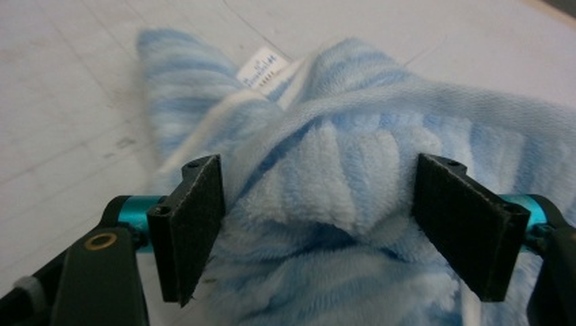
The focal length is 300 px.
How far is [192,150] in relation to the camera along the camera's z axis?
124mm

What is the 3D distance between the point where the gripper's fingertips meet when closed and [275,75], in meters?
0.093

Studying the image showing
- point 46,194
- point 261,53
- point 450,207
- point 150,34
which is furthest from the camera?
point 261,53

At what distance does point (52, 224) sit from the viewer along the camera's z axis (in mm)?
123

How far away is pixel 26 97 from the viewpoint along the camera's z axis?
0.504ft

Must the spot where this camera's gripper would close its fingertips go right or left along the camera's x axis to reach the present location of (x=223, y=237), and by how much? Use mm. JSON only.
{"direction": "left", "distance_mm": 30}

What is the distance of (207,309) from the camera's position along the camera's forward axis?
0.315 ft

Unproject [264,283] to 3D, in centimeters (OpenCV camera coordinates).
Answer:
(-0.8, 3.9, 9.6)

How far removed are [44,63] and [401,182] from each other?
0.654ft

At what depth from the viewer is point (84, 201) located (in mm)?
130

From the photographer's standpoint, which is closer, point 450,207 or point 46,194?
point 450,207

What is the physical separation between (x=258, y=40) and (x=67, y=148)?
0.129m

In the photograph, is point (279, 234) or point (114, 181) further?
point (114, 181)

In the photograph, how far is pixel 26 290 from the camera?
0.056 m

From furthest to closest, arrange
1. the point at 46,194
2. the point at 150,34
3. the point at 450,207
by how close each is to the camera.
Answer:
the point at 150,34
the point at 46,194
the point at 450,207

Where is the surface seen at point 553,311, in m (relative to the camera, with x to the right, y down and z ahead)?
(0.052, 0.029, 0.057)

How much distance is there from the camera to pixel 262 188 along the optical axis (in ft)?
0.312

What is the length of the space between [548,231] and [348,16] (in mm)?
203

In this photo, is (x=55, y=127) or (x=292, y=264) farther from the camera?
(x=55, y=127)

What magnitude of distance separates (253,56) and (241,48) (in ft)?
0.035

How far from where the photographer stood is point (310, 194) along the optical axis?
0.092 meters

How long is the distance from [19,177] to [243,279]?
0.115 metres

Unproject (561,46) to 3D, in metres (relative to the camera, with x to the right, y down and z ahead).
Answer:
(0.220, -0.093, 0.237)

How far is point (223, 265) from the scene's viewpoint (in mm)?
100

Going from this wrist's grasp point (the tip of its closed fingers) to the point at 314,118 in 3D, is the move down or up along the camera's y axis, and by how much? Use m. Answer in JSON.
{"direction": "up", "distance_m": 0.021}

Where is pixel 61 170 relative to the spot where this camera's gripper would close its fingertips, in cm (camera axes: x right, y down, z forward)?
(-11.4, -0.3, 2.4)

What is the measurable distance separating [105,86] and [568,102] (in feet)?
0.976
